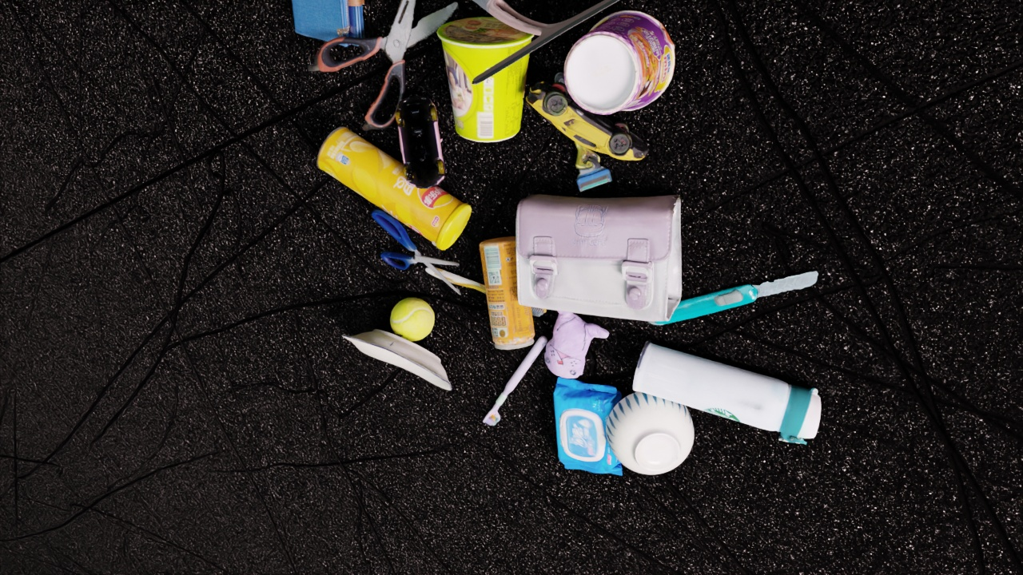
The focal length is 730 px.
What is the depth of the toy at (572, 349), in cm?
100.5
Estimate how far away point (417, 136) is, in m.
0.941
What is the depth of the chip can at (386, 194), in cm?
100.0
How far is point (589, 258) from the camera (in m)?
0.856
